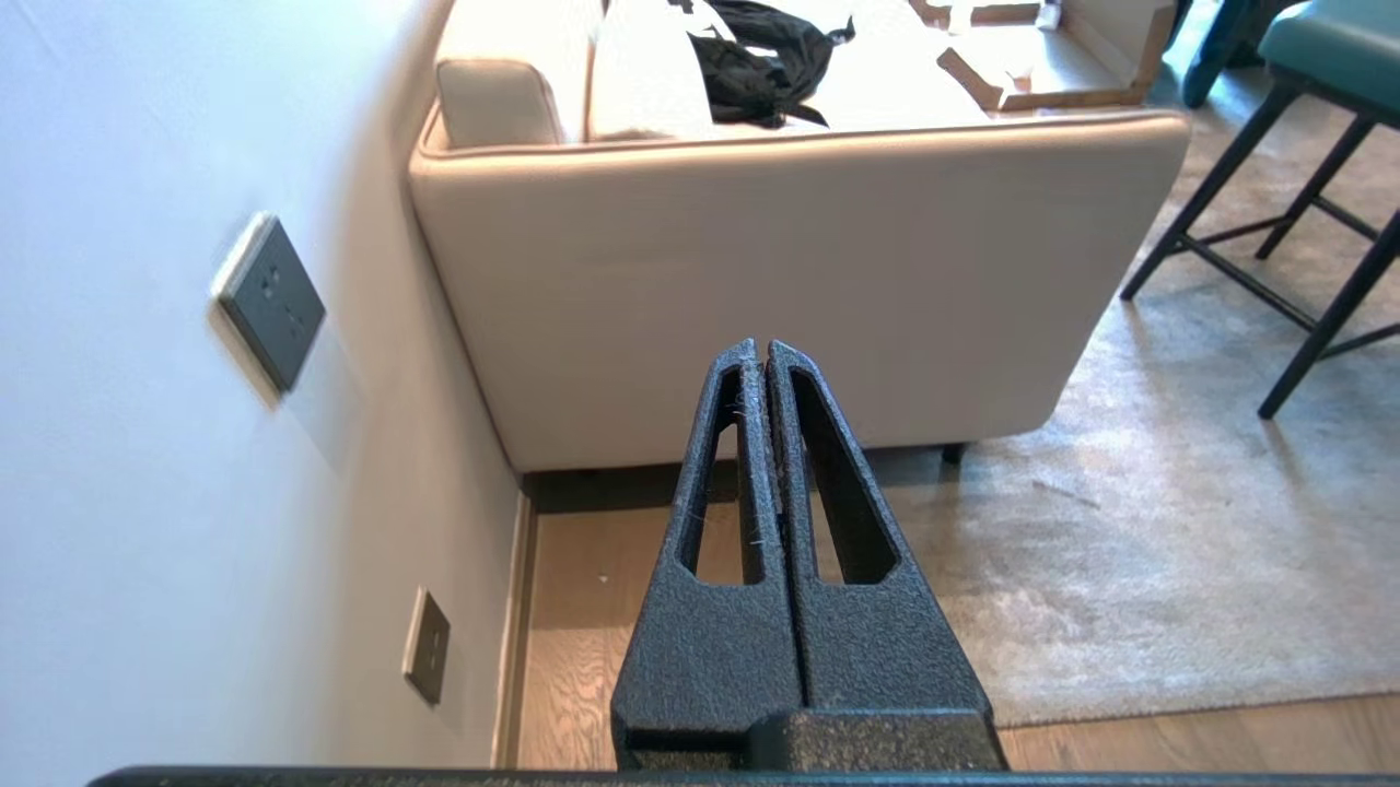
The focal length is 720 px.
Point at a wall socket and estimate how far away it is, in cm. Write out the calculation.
Position in the image: (424, 652)
Edge pixels: (419, 692), (434, 601)
Span in the image = √((434 - 419)² + (692 - 601)²) = 92 px
True span ≈ 8.8 cm
Depth = focal length · true span / span in the image = 720 · 8.8 / 92 = 68.9 cm
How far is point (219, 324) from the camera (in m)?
0.404
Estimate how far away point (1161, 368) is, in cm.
142.1
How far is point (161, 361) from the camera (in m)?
0.355
